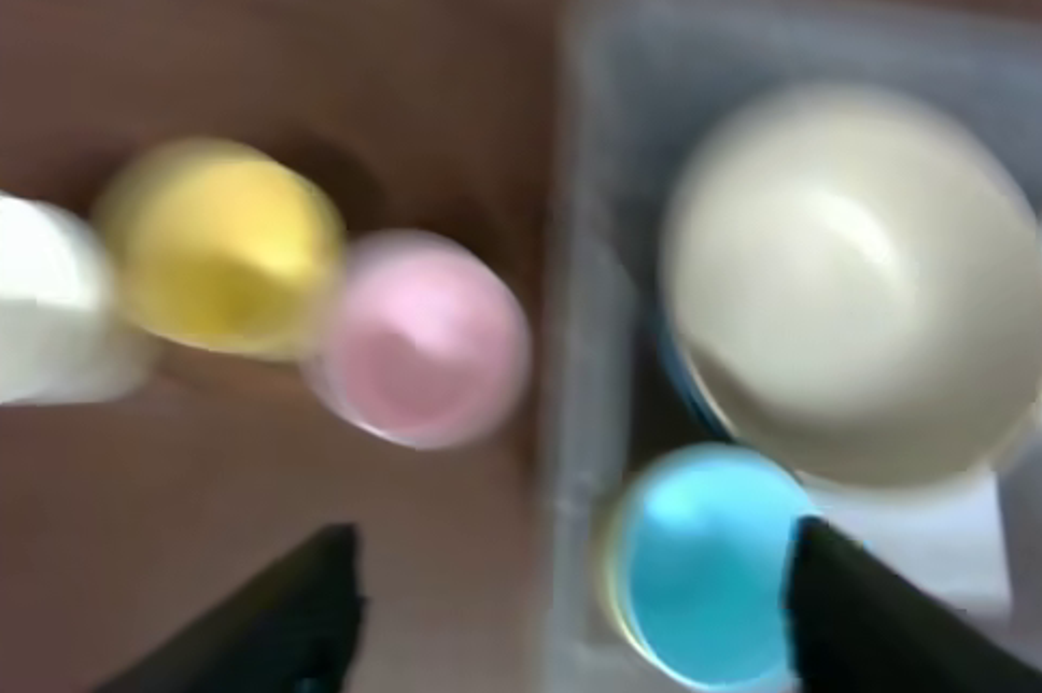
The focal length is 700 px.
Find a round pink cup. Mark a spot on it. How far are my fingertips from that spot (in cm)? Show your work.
Where the fingertips would meet: at (550, 556), depth ≈ 9.5 cm
Round pink cup: at (427, 341), depth ≈ 30.7 cm
Forward = object depth − fingertip depth = 30.7 − 9.5 = 21.2 cm
Right of the fingertips ≈ -5.6 cm
Down from the fingertips ≈ -2.0 cm
Total distance = √(forward² + right² + down²) = √(21.2² + (-5.6)² + (-2.0)²) = 22.0 cm
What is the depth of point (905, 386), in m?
0.33
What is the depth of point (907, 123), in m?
0.29
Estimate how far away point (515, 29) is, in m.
0.40
